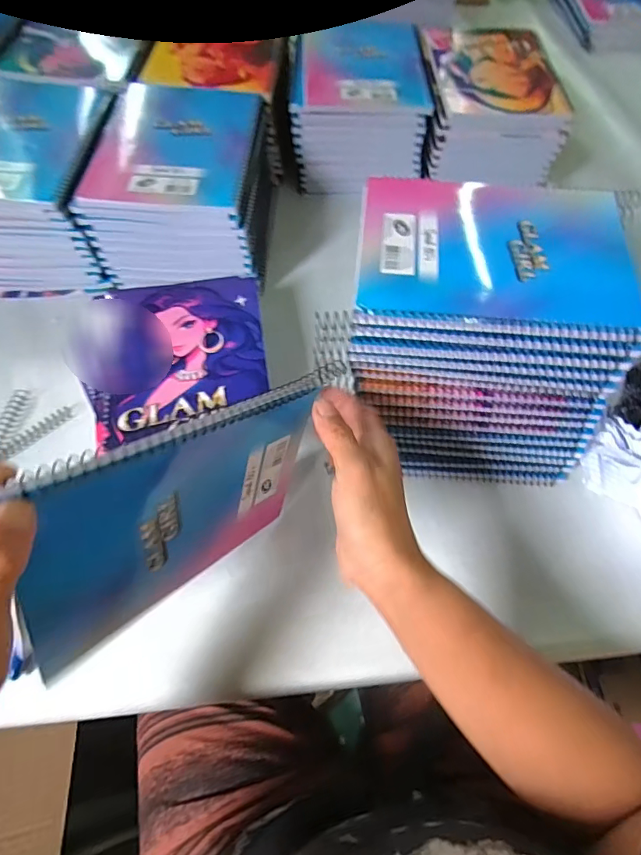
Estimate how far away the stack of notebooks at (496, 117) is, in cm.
60.8
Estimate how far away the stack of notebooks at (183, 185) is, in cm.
52.8
